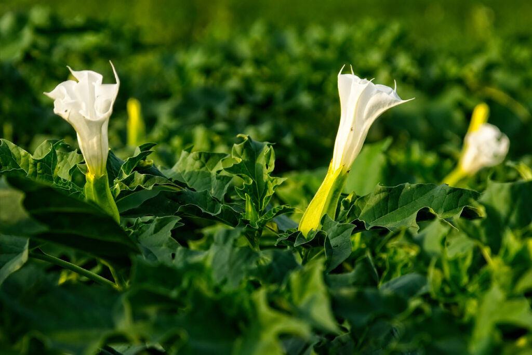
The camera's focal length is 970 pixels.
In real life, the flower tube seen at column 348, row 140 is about 8.1 cm long.
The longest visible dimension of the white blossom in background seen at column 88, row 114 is 5.0 cm.
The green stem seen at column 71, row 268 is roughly 0.3 cm across.
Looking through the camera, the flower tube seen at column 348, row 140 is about 47.4 cm away.
